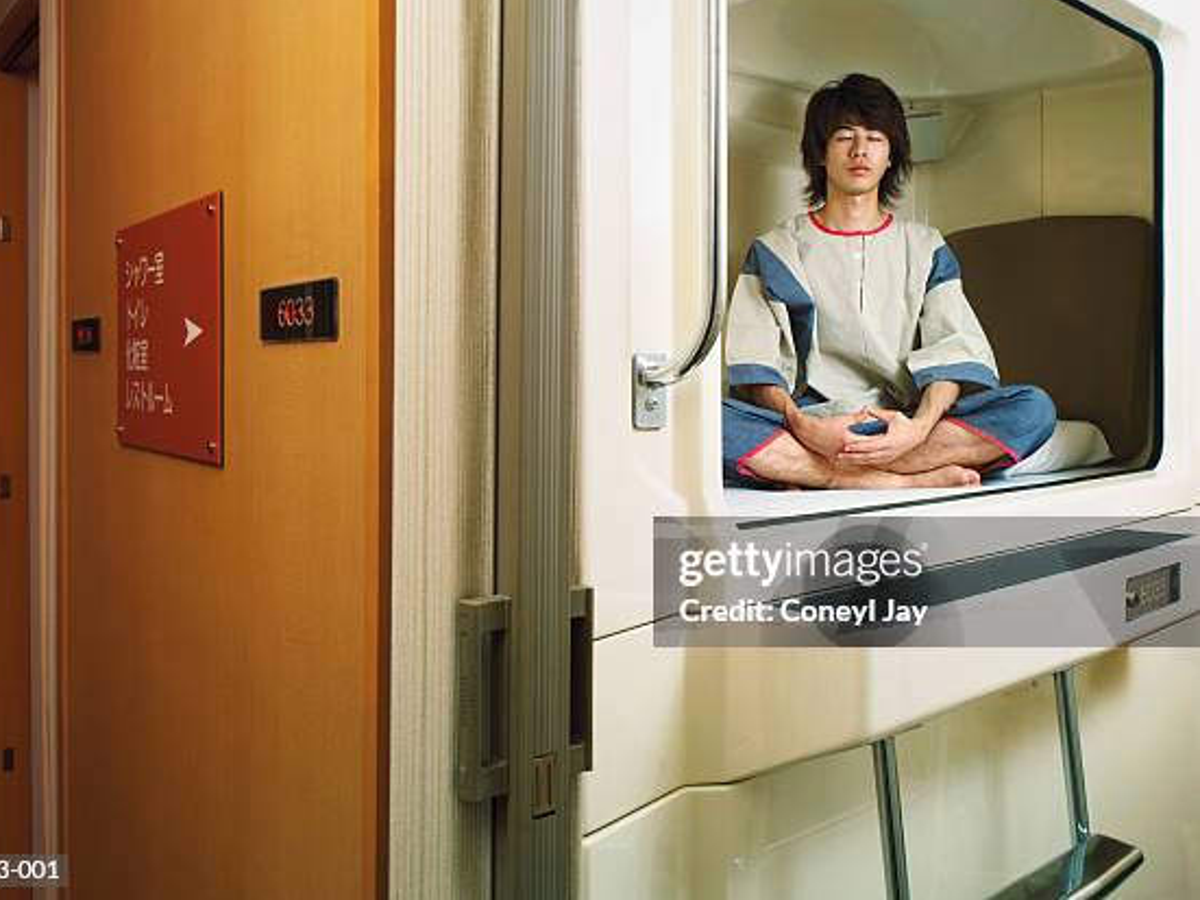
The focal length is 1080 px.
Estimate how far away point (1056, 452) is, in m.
1.25
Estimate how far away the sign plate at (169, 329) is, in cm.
131.0
